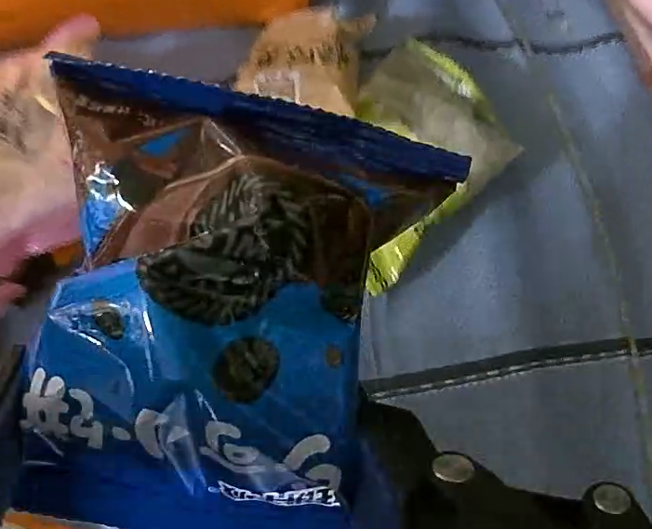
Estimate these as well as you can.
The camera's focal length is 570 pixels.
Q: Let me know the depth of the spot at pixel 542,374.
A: about 0.216 m
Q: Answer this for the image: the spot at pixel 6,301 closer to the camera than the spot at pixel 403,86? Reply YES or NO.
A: YES
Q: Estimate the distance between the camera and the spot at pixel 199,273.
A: about 0.092 m
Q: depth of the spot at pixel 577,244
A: about 0.240 m
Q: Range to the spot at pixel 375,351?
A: about 0.215 m
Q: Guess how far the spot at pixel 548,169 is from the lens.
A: about 0.254 m
